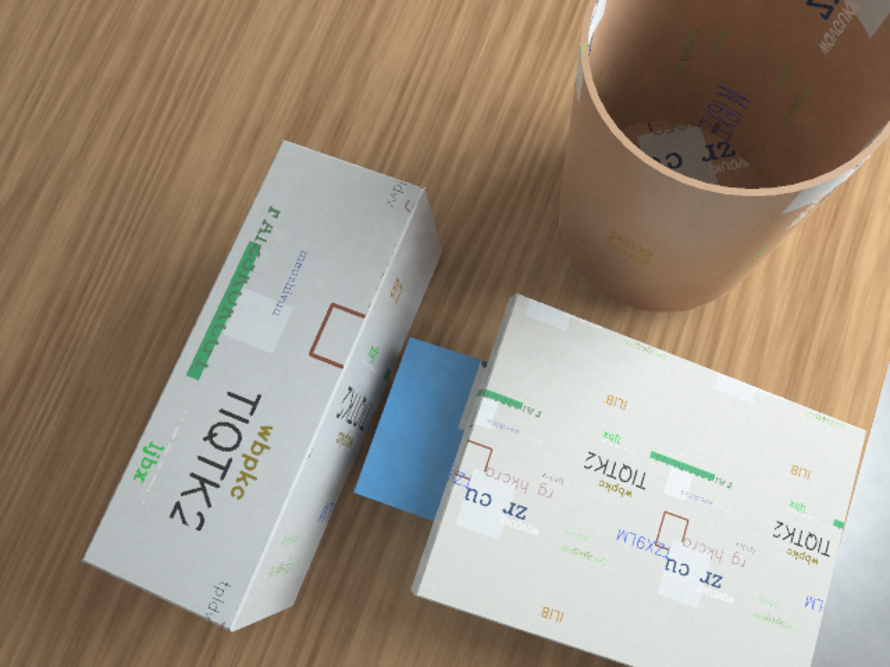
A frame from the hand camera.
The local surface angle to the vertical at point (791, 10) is 0°.
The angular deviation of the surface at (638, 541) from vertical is 73°.
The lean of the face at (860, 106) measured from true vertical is 0°.
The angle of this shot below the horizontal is 76°.
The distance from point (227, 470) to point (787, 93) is 8.3 inches.
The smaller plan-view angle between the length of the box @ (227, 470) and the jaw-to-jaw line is 70°.
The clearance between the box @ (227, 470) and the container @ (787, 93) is 1.8 inches.
